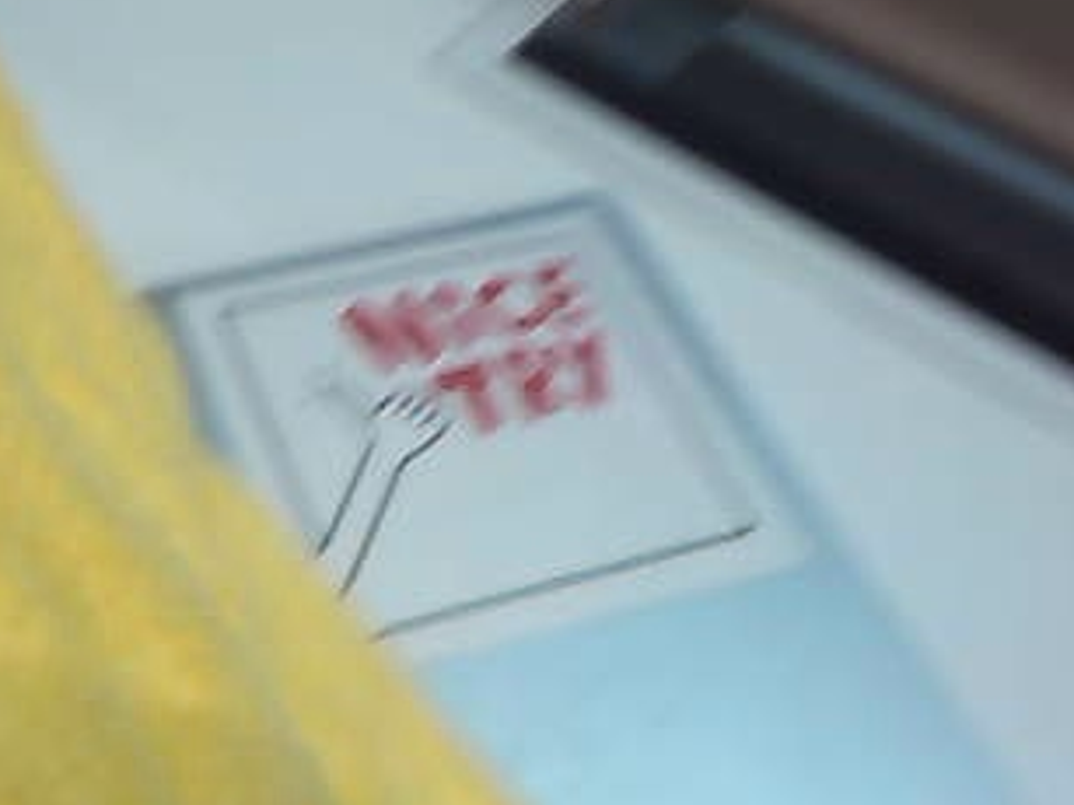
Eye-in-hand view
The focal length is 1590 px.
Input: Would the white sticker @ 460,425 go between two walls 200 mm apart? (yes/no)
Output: yes
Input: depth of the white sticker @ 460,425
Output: ~290 mm
